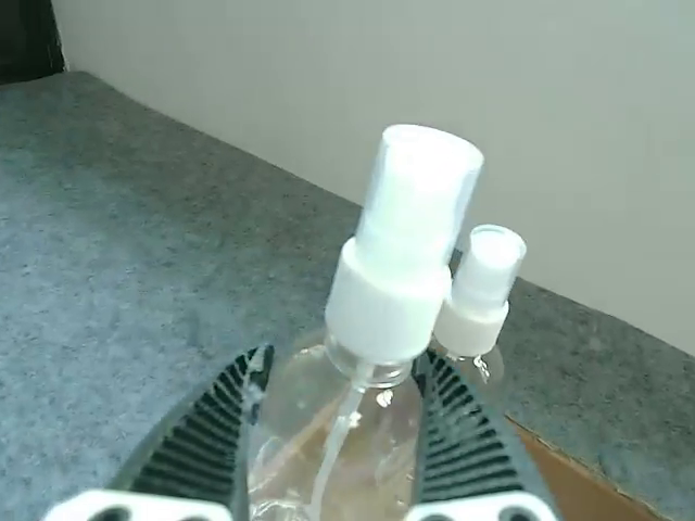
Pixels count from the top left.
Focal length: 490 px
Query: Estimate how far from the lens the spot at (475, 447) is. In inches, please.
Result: 3.4 in.
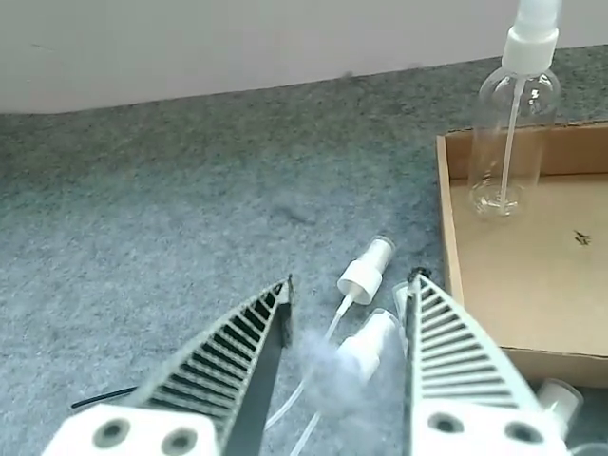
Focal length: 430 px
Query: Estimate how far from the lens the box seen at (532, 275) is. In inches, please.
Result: 9.9 in.
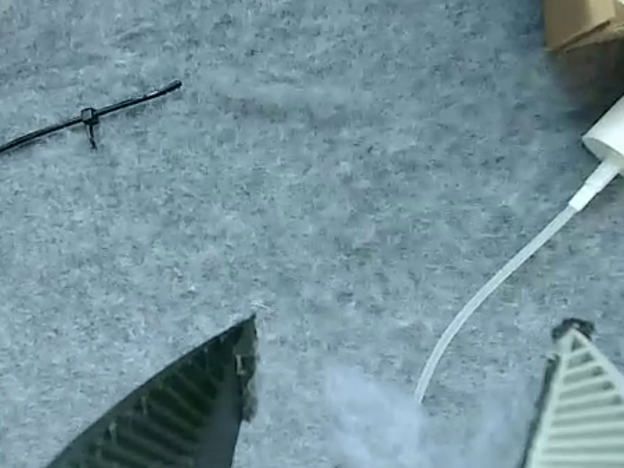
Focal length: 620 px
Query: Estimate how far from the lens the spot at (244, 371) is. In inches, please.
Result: 5.0 in.
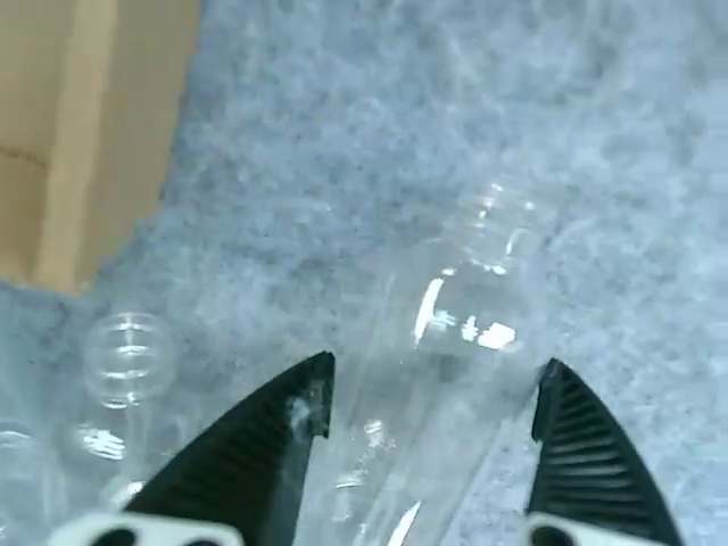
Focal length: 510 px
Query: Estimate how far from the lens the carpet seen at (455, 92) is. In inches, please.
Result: 4.3 in.
